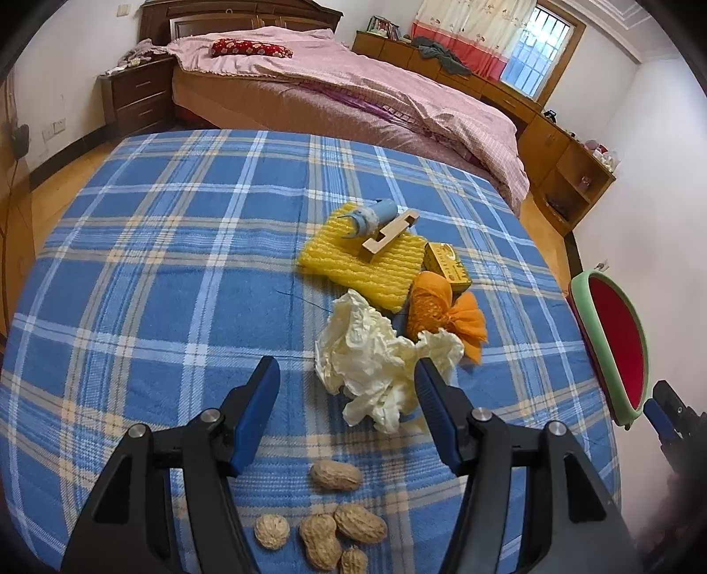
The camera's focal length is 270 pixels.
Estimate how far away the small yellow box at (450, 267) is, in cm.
21.2
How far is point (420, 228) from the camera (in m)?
0.24
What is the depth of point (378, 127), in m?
0.74
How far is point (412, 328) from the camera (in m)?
0.16
